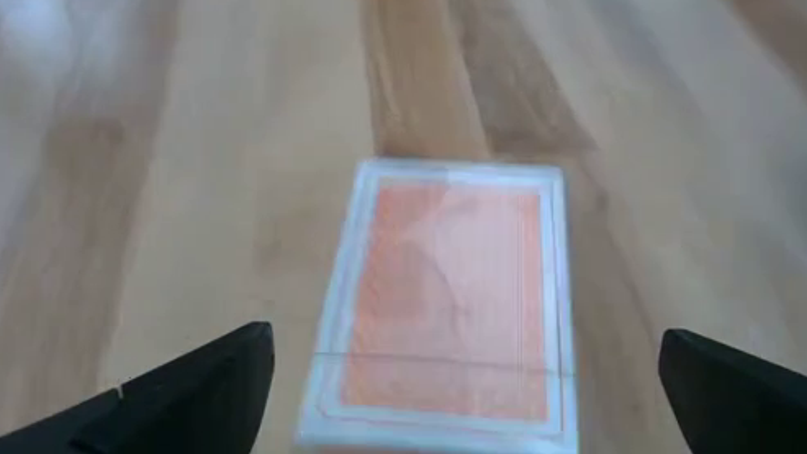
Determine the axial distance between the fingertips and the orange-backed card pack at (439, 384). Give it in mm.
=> 21 mm
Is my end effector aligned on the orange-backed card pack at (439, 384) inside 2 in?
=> yes
